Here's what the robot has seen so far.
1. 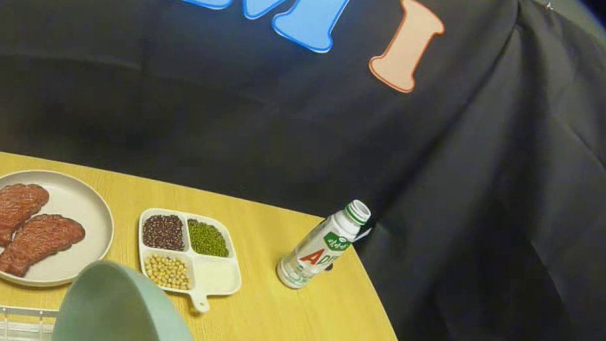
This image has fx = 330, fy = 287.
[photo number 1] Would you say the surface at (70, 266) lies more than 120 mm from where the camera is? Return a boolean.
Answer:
True
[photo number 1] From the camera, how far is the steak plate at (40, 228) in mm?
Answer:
Roughly 302 mm
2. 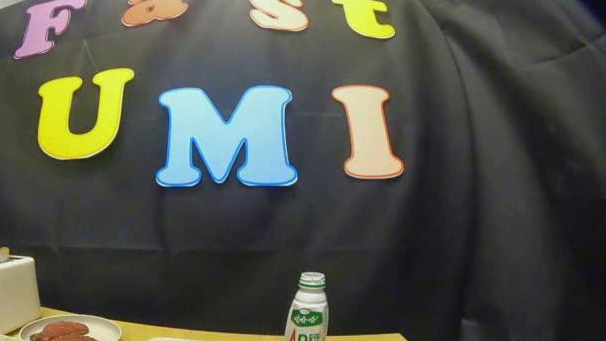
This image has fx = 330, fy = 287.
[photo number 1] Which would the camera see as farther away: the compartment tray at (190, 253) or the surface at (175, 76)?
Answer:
The surface at (175, 76)
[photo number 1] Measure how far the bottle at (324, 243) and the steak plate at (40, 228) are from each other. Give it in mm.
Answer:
Roughly 401 mm
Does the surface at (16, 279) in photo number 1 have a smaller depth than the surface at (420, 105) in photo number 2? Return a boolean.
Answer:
True
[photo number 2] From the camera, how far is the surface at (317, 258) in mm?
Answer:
Roughly 761 mm
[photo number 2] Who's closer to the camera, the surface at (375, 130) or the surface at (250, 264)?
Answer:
The surface at (250, 264)
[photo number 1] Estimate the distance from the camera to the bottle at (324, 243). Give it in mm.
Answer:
Roughly 485 mm
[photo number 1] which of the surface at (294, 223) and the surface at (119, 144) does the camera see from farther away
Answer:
The surface at (294, 223)
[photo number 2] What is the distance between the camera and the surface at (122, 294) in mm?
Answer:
Roughly 656 mm
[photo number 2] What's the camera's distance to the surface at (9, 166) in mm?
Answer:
Roughly 654 mm
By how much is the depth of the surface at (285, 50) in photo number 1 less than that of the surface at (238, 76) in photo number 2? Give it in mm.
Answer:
231 mm
